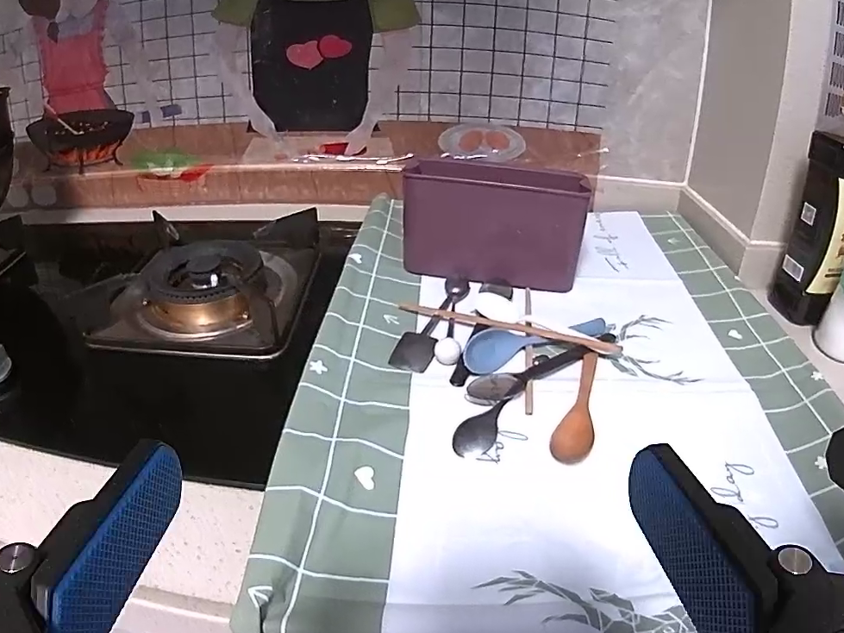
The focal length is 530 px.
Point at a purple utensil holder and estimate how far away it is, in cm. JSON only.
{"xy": [497, 226], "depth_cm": 51.8}
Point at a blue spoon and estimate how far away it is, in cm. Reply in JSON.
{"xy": [501, 348], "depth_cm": 44.9}
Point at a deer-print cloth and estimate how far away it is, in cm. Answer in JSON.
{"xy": [531, 532], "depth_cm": 28.4}
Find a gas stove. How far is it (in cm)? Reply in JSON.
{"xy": [100, 316], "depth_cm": 45.8}
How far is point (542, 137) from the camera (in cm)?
69.0
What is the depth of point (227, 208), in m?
0.725
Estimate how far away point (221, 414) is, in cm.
36.4
